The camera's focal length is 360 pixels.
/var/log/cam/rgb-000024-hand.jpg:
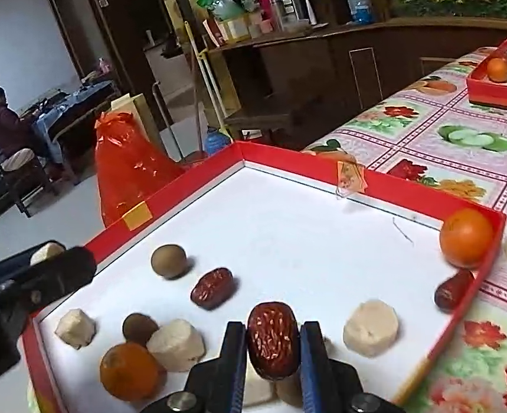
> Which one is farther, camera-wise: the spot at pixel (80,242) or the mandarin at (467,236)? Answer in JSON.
{"result": "spot at pixel (80,242)"}
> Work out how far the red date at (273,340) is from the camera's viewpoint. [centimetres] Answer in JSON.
{"result_cm": 11.0}
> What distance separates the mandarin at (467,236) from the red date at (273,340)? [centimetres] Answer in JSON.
{"result_cm": 13.2}
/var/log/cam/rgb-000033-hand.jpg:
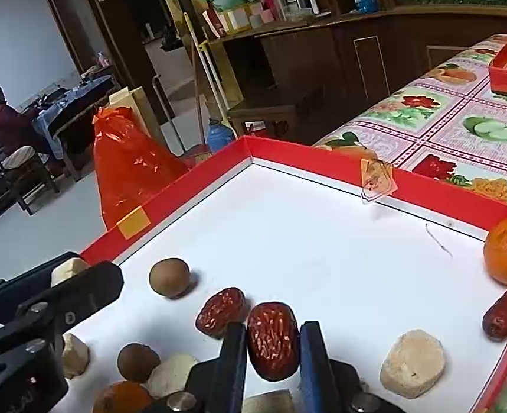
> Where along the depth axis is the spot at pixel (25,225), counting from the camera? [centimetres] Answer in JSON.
{"result_cm": 288.2}
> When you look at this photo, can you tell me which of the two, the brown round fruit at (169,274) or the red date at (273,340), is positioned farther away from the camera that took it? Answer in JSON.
{"result": "brown round fruit"}
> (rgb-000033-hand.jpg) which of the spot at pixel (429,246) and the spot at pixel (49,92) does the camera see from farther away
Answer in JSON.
{"result": "spot at pixel (49,92)"}
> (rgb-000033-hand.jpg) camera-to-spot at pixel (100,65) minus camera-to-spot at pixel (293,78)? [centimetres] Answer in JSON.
{"result_cm": 221.6}
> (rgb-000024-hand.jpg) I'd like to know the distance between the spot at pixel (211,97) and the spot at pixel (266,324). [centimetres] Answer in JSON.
{"result_cm": 216.7}
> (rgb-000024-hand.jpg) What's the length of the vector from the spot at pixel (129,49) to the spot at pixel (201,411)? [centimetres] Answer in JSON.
{"result_cm": 390.8}
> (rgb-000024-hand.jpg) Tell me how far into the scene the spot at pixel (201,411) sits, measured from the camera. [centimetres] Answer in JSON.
{"result_cm": 7.4}
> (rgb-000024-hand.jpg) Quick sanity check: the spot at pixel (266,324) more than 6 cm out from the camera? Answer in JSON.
{"result": true}
